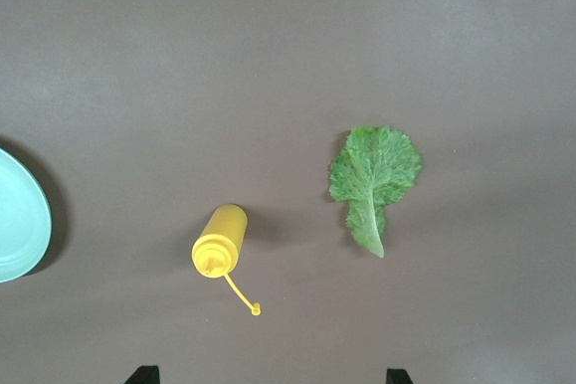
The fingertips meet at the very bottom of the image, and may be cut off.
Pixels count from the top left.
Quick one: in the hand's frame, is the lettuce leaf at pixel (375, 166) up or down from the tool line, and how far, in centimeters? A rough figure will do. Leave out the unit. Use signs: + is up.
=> 11
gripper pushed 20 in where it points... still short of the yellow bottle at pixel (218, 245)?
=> nope
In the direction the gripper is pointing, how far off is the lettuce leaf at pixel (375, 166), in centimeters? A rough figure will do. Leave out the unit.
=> 35
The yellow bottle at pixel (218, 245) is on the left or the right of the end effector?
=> left
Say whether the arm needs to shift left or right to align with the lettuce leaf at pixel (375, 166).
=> right
